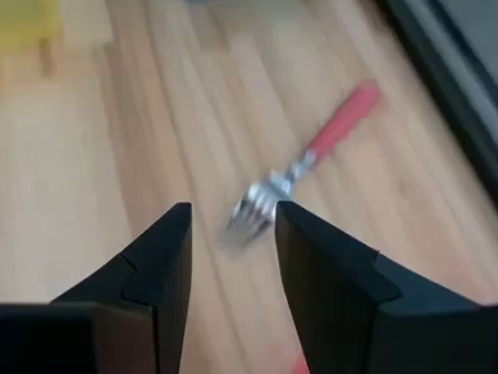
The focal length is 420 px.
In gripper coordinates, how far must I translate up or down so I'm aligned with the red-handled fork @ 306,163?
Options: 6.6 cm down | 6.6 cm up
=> 6.6 cm down
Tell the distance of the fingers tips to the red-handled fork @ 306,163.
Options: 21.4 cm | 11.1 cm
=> 21.4 cm
